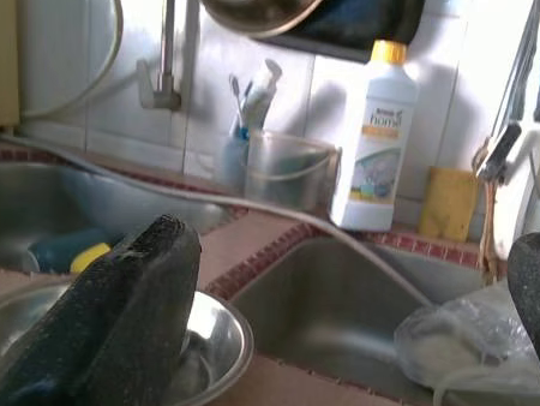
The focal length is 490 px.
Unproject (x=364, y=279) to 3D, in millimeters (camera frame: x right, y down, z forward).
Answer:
(116, 94, 587)

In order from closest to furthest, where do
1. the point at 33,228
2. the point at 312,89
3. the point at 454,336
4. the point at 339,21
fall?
the point at 454,336, the point at 339,21, the point at 312,89, the point at 33,228

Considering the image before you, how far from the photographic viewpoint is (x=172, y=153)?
777 mm

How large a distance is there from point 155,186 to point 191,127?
0.121 meters

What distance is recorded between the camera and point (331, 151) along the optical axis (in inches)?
23.34

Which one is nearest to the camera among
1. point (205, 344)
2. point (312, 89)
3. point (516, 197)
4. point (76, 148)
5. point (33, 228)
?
point (205, 344)

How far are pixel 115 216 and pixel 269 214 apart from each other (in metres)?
0.252

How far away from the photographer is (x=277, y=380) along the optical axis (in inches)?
10.84

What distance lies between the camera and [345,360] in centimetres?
58.8

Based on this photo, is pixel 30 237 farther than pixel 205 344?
Yes

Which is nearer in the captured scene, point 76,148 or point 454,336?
point 454,336

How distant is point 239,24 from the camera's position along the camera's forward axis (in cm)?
64.6

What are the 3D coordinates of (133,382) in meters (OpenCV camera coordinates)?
(-0.019, 0.026, 0.070)

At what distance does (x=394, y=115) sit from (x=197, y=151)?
0.330 metres

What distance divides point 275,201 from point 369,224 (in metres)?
0.119

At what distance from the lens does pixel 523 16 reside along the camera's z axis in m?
0.554

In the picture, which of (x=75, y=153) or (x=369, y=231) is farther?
(x=75, y=153)

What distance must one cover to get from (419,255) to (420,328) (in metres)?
0.100

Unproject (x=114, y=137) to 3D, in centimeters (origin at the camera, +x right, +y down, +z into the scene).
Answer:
(-25.0, -10.6, 81.3)

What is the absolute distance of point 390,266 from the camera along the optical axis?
1.904ft

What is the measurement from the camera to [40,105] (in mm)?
856

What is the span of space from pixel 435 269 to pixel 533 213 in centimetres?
13.1

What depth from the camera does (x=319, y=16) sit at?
600mm
